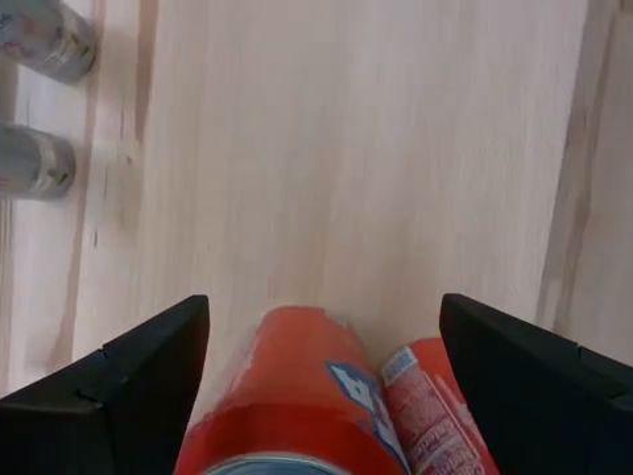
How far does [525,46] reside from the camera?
20.1 cm

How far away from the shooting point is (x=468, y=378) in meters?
0.10

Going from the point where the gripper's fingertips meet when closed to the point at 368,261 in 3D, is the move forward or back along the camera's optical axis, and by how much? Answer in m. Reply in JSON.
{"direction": "forward", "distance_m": 0.098}

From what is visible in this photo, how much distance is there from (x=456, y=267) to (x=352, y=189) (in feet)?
0.20

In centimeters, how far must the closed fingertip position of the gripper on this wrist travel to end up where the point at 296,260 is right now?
10.0

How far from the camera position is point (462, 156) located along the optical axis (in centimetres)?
20.5

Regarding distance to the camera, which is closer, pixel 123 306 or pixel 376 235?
pixel 376 235

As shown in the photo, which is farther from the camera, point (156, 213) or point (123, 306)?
point (123, 306)

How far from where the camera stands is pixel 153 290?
0.692ft

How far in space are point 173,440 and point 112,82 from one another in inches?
13.61

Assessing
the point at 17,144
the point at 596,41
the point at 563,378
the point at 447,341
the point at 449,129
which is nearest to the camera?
the point at 563,378

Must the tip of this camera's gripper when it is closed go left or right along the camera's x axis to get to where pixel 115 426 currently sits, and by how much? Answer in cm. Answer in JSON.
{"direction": "left", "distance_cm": 3.2}

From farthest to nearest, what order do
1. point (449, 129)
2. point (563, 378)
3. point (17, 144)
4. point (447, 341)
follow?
1. point (17, 144)
2. point (449, 129)
3. point (447, 341)
4. point (563, 378)

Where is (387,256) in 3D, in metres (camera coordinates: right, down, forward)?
(0.034, 0.009, 0.208)

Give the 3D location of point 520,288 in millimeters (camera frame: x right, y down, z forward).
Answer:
(97, 24, 208)

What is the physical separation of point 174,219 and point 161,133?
0.04m

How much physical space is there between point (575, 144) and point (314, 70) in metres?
0.25

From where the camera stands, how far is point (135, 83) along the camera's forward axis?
0.35m

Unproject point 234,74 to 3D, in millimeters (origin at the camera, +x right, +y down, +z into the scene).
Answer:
(-40, -78, 203)

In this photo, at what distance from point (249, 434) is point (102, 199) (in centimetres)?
31.2

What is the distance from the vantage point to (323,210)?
0.21 meters

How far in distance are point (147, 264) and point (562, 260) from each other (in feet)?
1.05

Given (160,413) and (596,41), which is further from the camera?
(596,41)

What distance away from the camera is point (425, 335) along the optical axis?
211mm

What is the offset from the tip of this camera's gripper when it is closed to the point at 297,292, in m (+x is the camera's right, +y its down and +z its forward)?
(-0.013, 0.007, 0.100)

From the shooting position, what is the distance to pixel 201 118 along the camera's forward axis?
0.20 m

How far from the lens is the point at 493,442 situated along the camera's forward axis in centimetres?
8.7
